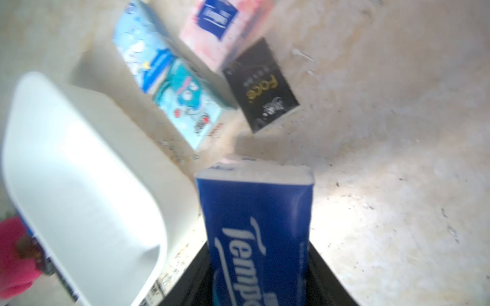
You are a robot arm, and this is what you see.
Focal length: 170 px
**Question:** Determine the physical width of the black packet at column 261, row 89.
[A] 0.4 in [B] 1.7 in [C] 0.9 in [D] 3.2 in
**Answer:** [B]

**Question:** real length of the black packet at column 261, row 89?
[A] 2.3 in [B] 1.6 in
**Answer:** [A]

